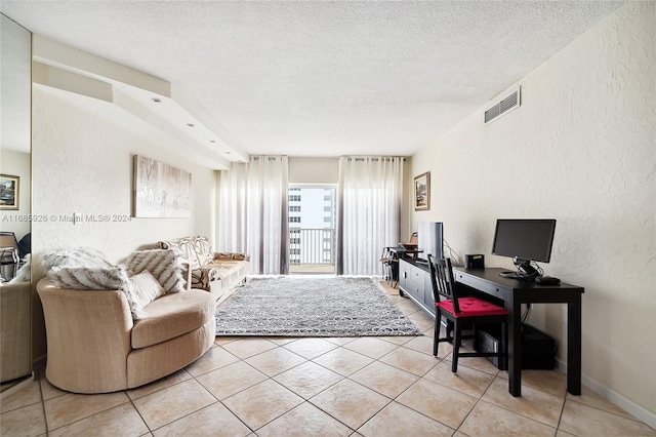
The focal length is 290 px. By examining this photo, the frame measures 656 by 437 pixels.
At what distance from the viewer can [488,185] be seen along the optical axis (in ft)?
10.4

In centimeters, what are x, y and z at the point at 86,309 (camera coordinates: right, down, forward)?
(-163, 61, 193)

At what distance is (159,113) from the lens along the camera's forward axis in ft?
10.1

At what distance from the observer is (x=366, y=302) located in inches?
161

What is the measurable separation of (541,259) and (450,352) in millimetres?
1130

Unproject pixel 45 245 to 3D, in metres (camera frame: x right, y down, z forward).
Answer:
(-2.28, 0.22, 2.31)

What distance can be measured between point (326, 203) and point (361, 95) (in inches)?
147

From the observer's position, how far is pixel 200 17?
186 centimetres

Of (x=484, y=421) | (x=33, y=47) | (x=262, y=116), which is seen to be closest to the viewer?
(x=484, y=421)

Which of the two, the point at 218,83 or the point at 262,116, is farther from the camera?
the point at 262,116

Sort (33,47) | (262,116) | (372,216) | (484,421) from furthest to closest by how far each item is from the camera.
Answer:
(372,216) → (262,116) → (33,47) → (484,421)

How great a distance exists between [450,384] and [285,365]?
1.27 m

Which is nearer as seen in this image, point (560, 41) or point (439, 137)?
point (560, 41)

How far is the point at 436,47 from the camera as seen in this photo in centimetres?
217

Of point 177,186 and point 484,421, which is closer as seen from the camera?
point 484,421

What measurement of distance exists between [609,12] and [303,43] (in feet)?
6.58

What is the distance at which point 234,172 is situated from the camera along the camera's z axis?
588 cm

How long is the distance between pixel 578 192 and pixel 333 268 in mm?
5235

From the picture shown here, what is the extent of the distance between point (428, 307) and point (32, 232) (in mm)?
3748

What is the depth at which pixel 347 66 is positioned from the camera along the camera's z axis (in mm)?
2445

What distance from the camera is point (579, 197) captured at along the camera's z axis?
209 centimetres

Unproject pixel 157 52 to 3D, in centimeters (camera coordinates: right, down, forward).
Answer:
(-134, -130, 224)

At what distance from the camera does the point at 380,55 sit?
2289 mm
